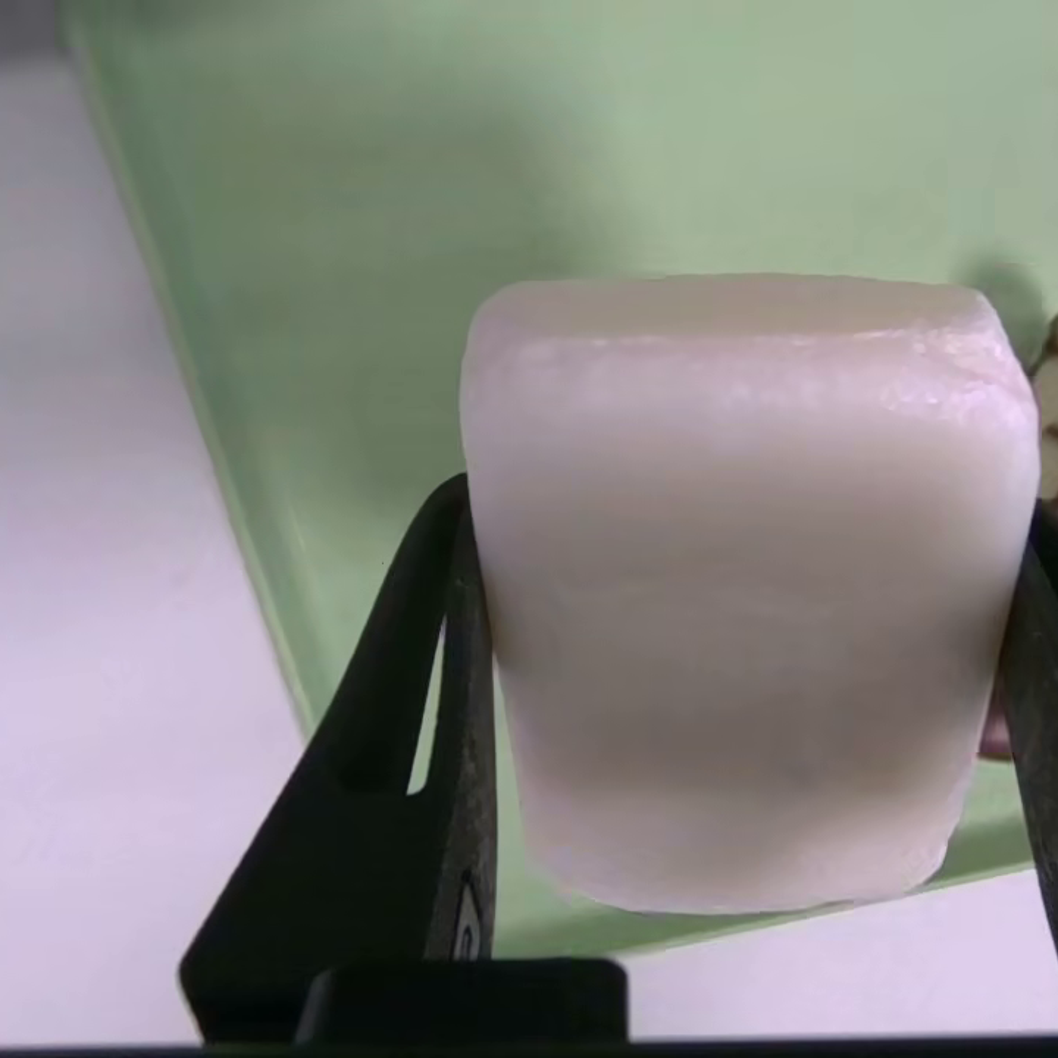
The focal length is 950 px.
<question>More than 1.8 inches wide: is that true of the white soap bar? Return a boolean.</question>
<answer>True</answer>
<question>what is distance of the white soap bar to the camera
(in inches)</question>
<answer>4.4 inches.</answer>
